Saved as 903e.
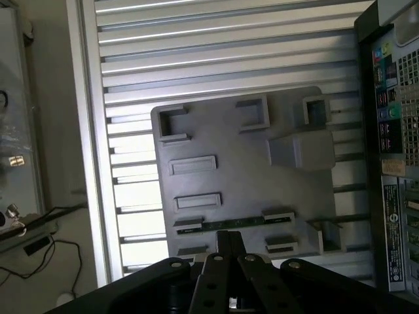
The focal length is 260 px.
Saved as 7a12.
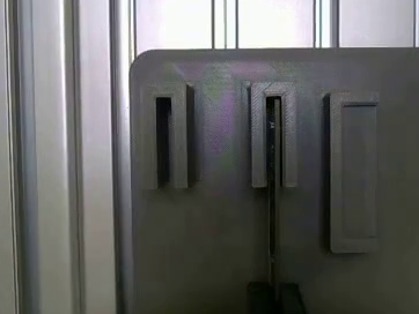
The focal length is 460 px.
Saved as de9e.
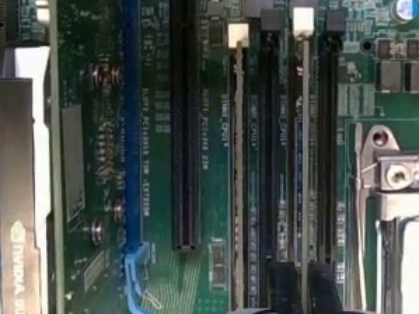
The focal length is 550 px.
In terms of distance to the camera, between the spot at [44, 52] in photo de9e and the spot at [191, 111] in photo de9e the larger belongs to the spot at [191, 111] in photo de9e.
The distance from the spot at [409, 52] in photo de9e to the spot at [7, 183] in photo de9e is 13.5 cm.
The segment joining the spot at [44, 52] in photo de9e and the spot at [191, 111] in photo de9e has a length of 7.1 cm.
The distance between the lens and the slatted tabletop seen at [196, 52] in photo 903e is 33.4 cm.
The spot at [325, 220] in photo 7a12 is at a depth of 17.0 cm.
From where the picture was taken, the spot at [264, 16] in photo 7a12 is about 17.6 cm away.
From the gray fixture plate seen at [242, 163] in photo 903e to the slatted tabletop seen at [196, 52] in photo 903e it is 15.6 cm.
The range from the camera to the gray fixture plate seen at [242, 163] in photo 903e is 32.4 cm.
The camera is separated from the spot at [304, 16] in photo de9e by 16.7 cm.
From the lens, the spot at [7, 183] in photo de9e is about 12.6 cm away.
